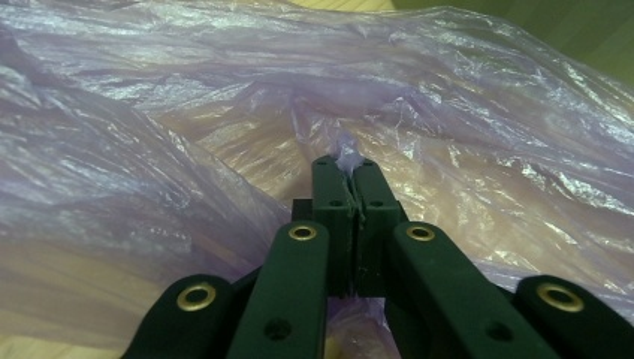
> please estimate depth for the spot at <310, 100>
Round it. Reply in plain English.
The z-distance from the camera to the spot at <310, 100> is 0.15 m.
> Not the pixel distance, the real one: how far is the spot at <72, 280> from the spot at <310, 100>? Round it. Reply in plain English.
The segment joining the spot at <72, 280> and the spot at <310, 100> has a length of 0.12 m.
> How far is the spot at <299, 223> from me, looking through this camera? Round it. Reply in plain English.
From the viewpoint of this photo, the spot at <299, 223> is 0.08 m away.
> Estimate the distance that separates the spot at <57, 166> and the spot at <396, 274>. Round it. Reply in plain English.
In the real scene, the spot at <57, 166> and the spot at <396, 274> are separated by 0.12 m, point to point.
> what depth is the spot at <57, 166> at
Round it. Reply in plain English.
The distance between the lens and the spot at <57, 166> is 0.12 m.
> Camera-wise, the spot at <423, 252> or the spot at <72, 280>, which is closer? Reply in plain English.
Looking at the spot at <423, 252> and the spot at <72, 280>, the camera sits closer to the spot at <423, 252>.
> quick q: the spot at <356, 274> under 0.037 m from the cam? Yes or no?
No
